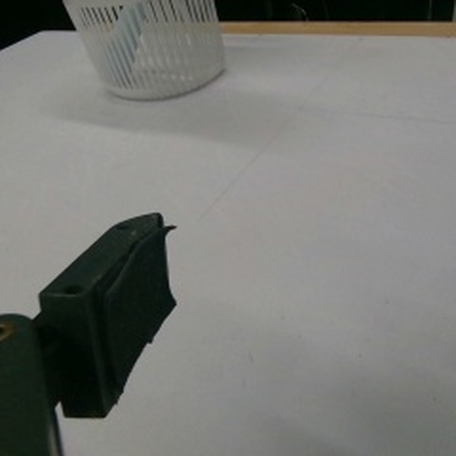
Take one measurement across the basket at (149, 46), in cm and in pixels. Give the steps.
Real span ≈ 11.8 cm
Edge pixels: (86, 50), (223, 50)
Apparent span = 223 − 86 = 137 px
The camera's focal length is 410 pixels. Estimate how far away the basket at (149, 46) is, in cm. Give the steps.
Distance from the camera = focal length × real span / apparent span = 410 × 11.8 / 137 = 35.3 cm
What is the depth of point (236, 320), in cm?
18.3
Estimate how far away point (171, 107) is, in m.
0.355
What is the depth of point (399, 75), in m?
0.331
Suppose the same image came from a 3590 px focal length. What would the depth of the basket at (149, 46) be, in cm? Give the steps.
Distance from the camera = focal length × real span / apparent span = 3590 × 11.8 / 137 = 309.2 cm
